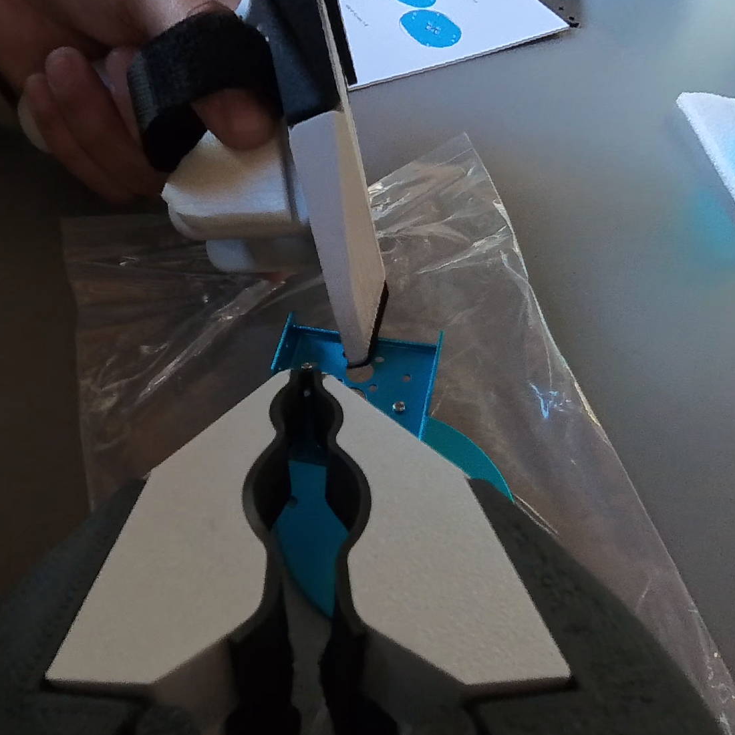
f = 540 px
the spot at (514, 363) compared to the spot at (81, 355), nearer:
The spot at (81, 355).
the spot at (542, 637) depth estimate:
6.8 cm.
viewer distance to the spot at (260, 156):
16.1 cm.
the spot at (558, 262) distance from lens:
25.7 cm.
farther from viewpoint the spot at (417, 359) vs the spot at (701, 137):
The spot at (701, 137).
